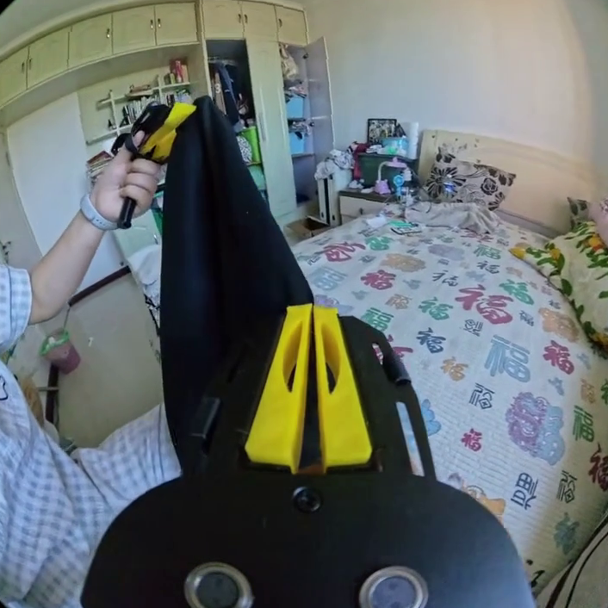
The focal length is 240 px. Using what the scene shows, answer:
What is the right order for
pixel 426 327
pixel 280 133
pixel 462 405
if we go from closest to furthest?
pixel 462 405
pixel 426 327
pixel 280 133

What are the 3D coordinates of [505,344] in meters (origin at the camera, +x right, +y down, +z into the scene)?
(0.651, 0.121, 0.620)

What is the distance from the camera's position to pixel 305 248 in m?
1.338

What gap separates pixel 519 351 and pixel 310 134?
3.643 meters

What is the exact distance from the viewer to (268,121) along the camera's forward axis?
2.520 meters

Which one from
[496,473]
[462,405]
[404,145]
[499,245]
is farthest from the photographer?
[404,145]

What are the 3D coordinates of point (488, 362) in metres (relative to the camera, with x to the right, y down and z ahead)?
(0.542, 0.167, 0.577)

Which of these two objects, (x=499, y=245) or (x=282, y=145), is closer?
(x=499, y=245)

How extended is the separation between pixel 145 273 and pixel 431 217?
5.718 ft

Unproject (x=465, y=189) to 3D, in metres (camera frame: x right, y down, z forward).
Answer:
(1.289, -0.948, 1.593)

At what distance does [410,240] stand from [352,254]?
1.333 feet

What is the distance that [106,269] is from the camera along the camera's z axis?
265.8cm

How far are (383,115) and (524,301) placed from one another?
255.2 centimetres

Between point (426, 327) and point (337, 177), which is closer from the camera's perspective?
point (426, 327)

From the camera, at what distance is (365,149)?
2.246m

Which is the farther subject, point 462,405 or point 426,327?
point 426,327

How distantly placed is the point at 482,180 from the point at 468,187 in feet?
0.486

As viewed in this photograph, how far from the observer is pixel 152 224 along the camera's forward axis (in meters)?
2.430

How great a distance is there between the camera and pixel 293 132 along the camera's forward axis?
2934 mm

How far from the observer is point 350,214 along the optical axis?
8.067 feet

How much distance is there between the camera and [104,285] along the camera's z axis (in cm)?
269.5

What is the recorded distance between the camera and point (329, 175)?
2459 mm

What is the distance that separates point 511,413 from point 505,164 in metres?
2.183
